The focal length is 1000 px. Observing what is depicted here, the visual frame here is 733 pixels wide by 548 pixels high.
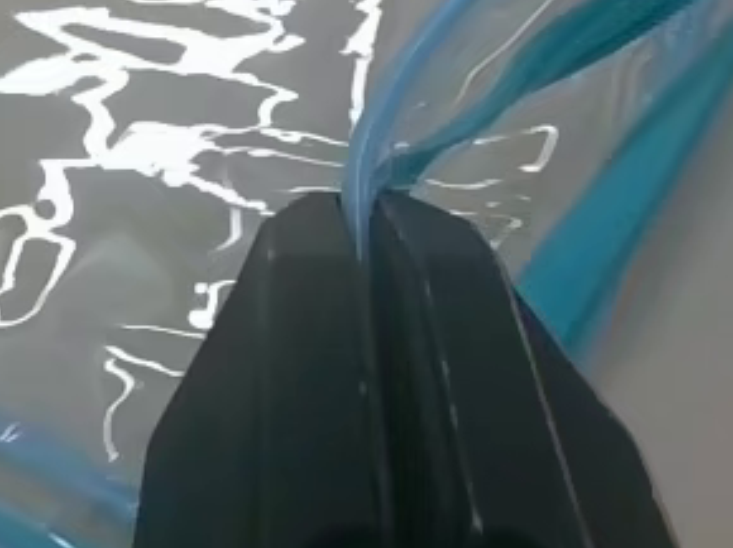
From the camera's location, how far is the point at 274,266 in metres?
0.075

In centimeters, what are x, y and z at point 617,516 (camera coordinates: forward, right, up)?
(6.3, 1.5, -1.4)

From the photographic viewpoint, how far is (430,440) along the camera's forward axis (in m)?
0.065

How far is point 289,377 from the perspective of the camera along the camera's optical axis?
0.216ft

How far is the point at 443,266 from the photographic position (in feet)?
0.248

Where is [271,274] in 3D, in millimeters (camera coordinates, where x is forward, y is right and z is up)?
(74, -7, 0)

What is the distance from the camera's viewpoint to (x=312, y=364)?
0.067m

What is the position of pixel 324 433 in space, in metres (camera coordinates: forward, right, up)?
(0.063, -0.003, -0.010)

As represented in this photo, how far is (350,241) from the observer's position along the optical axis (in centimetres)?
8.1

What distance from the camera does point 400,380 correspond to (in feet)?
0.232

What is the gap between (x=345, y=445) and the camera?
0.063 meters

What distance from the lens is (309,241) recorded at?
7.9cm
